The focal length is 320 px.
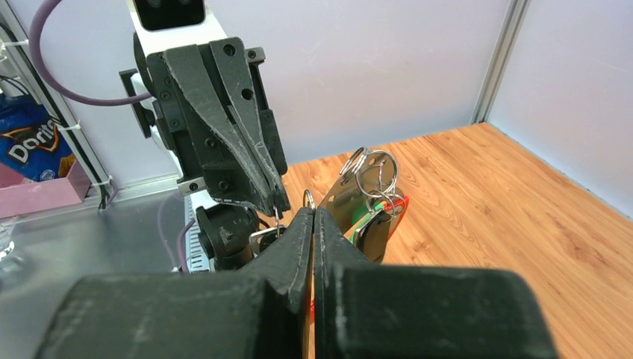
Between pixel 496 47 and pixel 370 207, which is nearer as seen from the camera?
pixel 370 207

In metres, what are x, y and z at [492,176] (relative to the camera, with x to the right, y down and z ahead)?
(0.413, -0.002, 0.735)

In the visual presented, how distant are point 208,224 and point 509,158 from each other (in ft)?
2.38

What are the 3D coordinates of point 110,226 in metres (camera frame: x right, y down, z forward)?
(-0.414, 0.099, 0.649)

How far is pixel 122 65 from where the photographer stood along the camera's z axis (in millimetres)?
587

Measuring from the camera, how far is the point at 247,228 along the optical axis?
46.5 centimetres

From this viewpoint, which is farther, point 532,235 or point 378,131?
point 378,131

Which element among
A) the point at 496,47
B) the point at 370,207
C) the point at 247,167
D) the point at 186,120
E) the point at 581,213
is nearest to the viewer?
the point at 370,207

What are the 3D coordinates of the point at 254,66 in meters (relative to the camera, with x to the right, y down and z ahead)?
(-0.042, -0.080, 0.229)

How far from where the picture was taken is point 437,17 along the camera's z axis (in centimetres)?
73.3

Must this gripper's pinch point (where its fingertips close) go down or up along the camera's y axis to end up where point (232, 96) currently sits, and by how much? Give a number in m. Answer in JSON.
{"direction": "up", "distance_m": 0.066}

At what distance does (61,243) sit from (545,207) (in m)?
0.97

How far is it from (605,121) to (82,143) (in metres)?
1.06

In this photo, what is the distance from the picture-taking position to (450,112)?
3.006ft

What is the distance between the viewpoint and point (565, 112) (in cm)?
72.0

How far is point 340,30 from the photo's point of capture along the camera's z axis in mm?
680

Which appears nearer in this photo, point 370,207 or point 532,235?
point 370,207

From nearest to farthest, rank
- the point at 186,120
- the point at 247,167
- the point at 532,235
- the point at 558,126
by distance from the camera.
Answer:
the point at 247,167 < the point at 186,120 < the point at 532,235 < the point at 558,126

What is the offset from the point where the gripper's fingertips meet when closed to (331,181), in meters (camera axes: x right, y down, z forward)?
(0.047, -0.009, 0.588)

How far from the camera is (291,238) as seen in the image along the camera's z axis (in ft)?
0.34

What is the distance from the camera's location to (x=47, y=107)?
0.57 meters

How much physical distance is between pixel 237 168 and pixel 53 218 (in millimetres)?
696

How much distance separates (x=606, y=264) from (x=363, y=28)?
637 millimetres

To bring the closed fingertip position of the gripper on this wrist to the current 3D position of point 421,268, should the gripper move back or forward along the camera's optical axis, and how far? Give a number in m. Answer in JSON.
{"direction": "back", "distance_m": 0.115}

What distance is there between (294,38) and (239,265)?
1.512ft

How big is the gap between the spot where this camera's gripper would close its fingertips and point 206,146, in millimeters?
96

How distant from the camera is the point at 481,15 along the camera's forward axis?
30.03 inches
